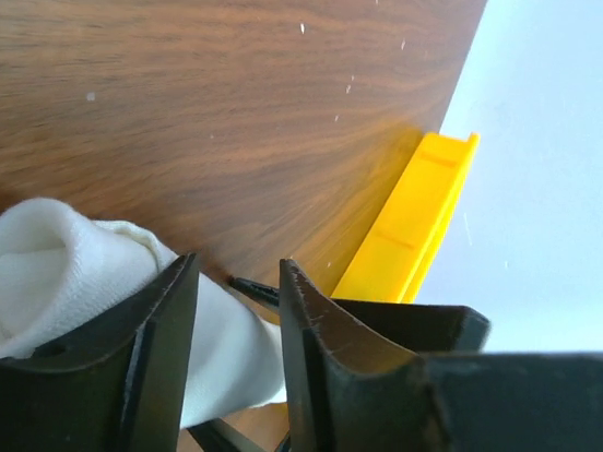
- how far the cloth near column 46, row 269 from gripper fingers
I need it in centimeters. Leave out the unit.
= 6.4
